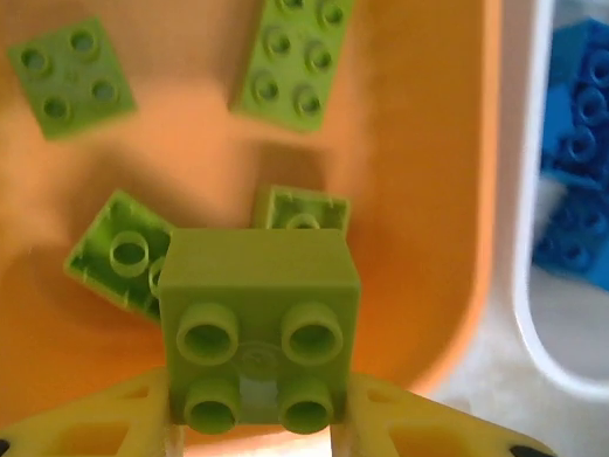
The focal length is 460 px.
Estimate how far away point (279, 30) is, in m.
0.157
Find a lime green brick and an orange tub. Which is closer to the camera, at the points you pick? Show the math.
Lime green brick: at (261, 303), depth ≈ 7.1 cm
Orange tub: at (1, 340), depth ≈ 14.1 cm
Compare the depths: 7.1 < 14.1
Closer to the camera: lime green brick
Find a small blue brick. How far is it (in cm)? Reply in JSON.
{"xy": [588, 242], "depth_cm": 19.7}
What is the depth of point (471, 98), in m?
0.138
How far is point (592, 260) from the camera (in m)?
0.192
